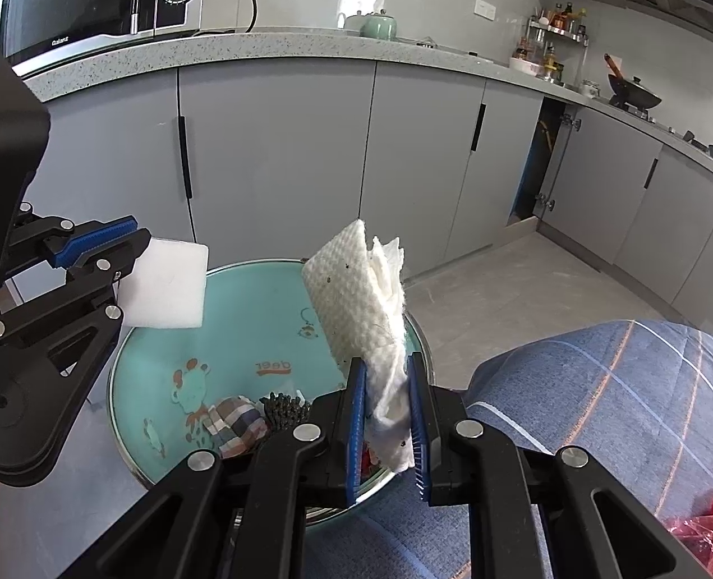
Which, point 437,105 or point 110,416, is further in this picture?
point 437,105

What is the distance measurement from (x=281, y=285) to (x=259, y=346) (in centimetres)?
8.0

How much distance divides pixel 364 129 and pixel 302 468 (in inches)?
29.56

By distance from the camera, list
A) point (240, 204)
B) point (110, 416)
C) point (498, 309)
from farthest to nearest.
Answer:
point (498, 309)
point (240, 204)
point (110, 416)

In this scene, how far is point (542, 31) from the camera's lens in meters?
1.422

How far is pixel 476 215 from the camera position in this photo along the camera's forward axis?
1204 millimetres

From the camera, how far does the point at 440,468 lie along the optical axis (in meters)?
0.067

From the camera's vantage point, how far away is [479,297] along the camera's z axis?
1245 millimetres

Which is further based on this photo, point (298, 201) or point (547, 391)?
point (298, 201)

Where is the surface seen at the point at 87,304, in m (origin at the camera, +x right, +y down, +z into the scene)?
(-0.113, 0.007, 0.113)

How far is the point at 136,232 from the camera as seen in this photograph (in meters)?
0.160

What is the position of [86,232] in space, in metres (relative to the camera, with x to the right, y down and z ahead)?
(-0.134, -0.026, 0.131)

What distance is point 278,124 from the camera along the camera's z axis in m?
0.591

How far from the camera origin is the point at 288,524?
50 mm

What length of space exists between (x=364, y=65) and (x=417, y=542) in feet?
2.442

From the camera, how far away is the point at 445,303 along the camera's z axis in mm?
1202

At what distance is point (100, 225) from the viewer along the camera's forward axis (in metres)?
0.142

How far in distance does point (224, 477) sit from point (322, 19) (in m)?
1.370

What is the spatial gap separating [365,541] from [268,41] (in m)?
0.636

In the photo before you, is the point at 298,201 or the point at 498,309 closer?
the point at 298,201

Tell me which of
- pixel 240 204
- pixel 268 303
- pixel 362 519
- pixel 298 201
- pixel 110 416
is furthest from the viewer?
pixel 298 201

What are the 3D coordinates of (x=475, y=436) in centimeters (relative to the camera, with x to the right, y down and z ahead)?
(2.7, 3.4, 7.1)

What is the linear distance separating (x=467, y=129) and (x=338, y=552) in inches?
40.20
